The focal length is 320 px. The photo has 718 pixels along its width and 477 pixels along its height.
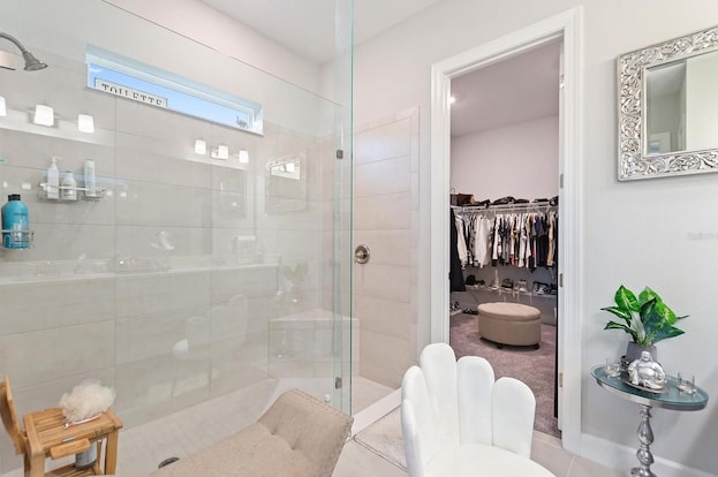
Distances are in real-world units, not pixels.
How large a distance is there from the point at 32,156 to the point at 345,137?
5.36ft

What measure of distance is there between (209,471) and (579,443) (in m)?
1.75

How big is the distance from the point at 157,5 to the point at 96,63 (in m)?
0.61

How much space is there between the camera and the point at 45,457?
1.10 m

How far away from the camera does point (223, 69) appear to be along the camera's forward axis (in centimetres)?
225

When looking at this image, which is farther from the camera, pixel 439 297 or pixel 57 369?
pixel 439 297

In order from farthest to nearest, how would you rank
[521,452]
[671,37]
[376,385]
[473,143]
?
[473,143], [376,385], [671,37], [521,452]

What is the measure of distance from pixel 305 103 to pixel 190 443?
2404mm

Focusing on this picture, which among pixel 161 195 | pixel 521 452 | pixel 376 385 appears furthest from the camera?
pixel 376 385

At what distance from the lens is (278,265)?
243 centimetres

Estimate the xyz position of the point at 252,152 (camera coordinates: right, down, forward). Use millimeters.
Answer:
(-773, -627, 2321)

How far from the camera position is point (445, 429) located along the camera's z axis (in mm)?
1213

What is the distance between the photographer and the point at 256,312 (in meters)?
2.33

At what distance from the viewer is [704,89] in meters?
1.37

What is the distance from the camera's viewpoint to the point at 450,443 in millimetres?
1213

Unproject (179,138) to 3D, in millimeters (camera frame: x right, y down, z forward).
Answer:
(-1143, -635, 2023)

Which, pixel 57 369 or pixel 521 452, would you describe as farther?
pixel 57 369

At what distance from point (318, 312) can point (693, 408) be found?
6.59 ft

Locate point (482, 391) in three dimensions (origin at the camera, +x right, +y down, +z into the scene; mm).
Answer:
(478, 591, 1236)

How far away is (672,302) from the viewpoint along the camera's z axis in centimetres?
144

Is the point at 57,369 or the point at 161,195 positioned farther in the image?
the point at 161,195

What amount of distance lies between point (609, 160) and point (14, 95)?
2.86 m

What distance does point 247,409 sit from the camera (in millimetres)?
2070
